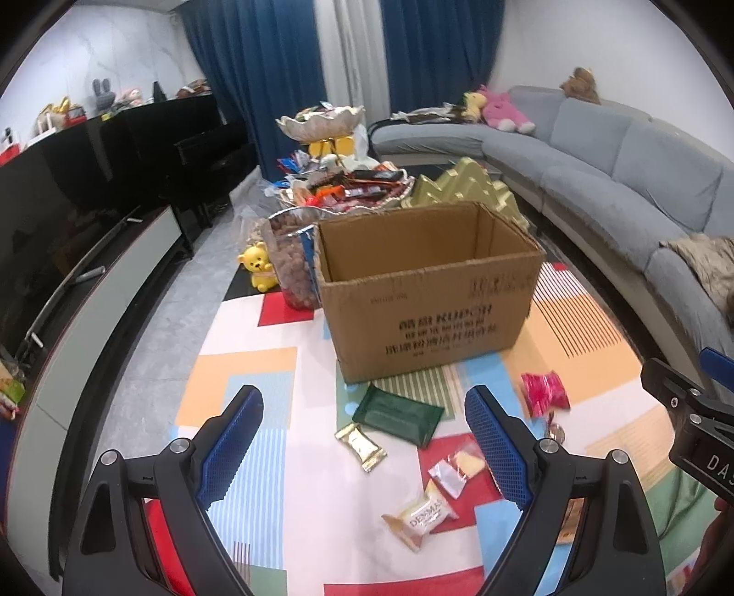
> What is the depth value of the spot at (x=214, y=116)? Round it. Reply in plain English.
The spot at (x=214, y=116) sits 190 centimetres from the camera.
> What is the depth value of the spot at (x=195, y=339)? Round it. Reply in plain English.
The spot at (x=195, y=339) sits 102 centimetres from the camera.
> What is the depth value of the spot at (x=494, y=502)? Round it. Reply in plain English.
The spot at (x=494, y=502) sits 21 centimetres from the camera.
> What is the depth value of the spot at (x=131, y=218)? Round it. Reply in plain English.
The spot at (x=131, y=218) sits 116 centimetres from the camera.
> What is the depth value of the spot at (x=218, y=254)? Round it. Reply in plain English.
The spot at (x=218, y=254) sits 153 centimetres from the camera.
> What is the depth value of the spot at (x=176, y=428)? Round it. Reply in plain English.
The spot at (x=176, y=428) sits 31 centimetres from the camera.
